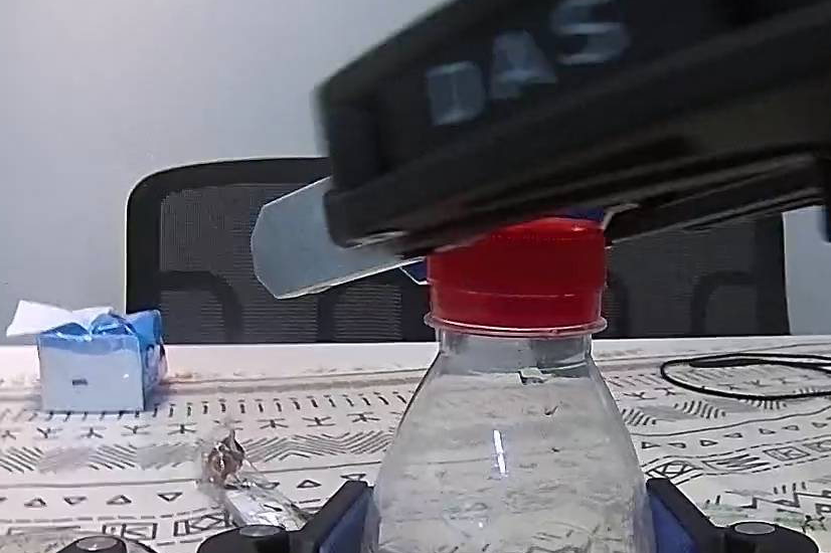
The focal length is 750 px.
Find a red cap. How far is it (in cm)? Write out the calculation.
Position in the image: (537, 274)
Endpoints: (428, 276), (605, 276)
Span in pixels = 605 - 428 = 177 px
Real span ≈ 2.8 cm
Distance from the camera = focal length * real span / span in pixels = 750 * 2.8 / 177 = 11.9 cm
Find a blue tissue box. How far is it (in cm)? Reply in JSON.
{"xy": [107, 365], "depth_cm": 58.0}
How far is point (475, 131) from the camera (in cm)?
6.6
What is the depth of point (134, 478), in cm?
44.6
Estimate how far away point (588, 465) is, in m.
0.12
